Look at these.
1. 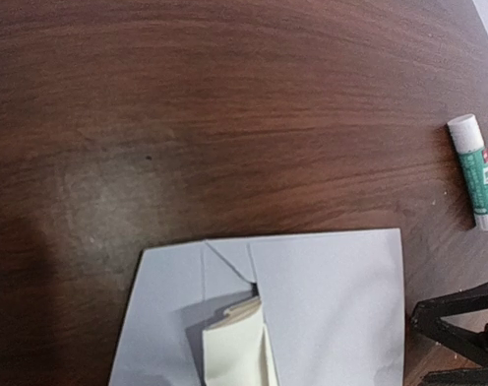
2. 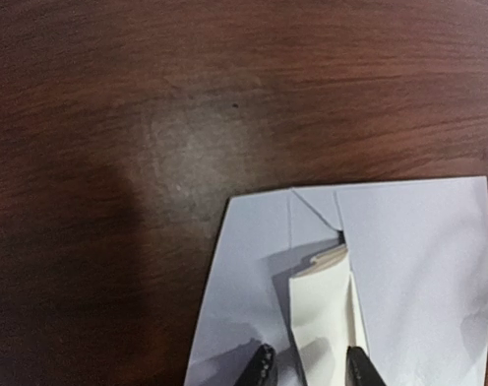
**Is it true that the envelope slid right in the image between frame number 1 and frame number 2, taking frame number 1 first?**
Yes.

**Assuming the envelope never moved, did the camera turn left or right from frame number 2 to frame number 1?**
Right.

